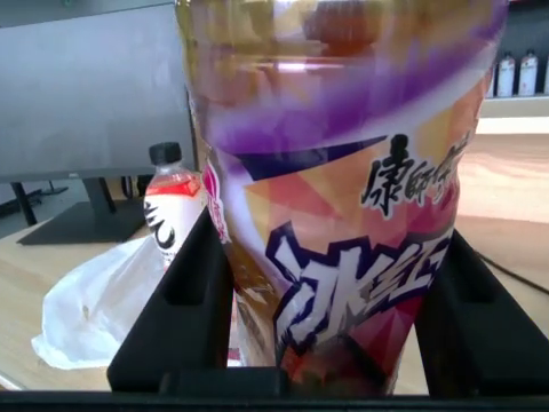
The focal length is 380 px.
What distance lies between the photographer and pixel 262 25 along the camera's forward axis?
56 mm

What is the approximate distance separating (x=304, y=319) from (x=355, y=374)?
24mm

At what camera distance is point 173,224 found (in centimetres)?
35.9

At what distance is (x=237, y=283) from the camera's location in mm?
94

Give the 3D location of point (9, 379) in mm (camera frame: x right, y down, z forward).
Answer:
(-282, 185, 411)

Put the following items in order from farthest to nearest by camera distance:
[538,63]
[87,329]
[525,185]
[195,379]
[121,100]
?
1. [538,63]
2. [121,100]
3. [525,185]
4. [87,329]
5. [195,379]

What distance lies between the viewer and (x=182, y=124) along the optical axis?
64.8 centimetres

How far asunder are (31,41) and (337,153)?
80.3cm

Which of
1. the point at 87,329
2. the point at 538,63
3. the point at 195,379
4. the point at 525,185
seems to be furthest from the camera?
the point at 538,63

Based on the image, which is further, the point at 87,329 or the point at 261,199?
the point at 87,329

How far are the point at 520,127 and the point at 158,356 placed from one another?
1.572 ft

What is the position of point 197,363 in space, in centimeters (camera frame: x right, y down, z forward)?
(-1.4, 2.8, 6.8)

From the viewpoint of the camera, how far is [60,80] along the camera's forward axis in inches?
26.88

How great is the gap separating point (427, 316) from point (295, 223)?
46mm

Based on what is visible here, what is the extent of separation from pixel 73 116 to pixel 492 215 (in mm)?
729

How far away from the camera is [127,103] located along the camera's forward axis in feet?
2.181

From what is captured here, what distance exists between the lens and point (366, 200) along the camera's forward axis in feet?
0.216

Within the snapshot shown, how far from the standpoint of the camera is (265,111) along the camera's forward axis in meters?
0.060

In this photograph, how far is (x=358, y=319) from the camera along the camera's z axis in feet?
0.266

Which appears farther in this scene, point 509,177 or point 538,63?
point 538,63

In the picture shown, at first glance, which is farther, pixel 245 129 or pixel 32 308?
pixel 32 308

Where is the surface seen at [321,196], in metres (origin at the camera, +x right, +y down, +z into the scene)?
(0.008, -0.002, 0.065)

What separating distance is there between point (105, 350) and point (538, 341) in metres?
0.363
